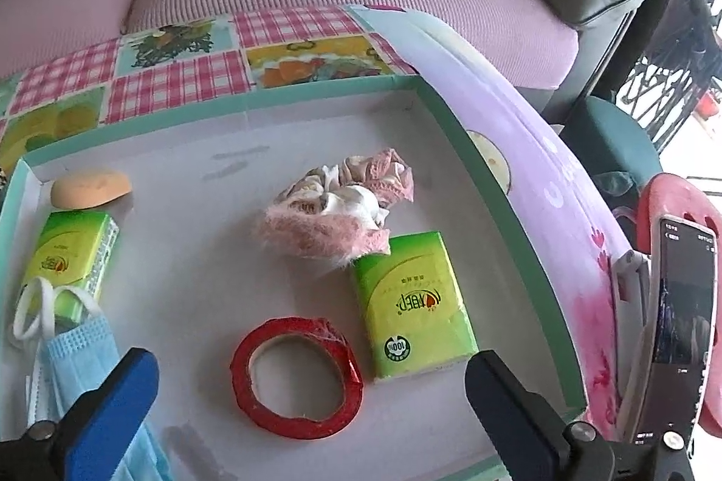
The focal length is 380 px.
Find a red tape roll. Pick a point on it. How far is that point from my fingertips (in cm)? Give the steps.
Where the fingertips would meet: at (311, 345), depth ≈ 12.9 cm
Red tape roll: at (317, 330), depth ≈ 16.0 cm
Forward = object depth − fingertip depth = 16.0 − 12.9 = 3.1 cm
Right of the fingertips ≈ 0.3 cm
Down from the fingertips ≈ 0.2 cm
Straight-line distance = √(forward² + right² + down²) = √(3.1² + 0.3² + 0.2²) = 3.1 cm
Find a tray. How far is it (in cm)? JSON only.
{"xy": [192, 281], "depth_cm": 18.9}
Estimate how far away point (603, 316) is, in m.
0.19
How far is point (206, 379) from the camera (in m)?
0.16
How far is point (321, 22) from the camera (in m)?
0.34
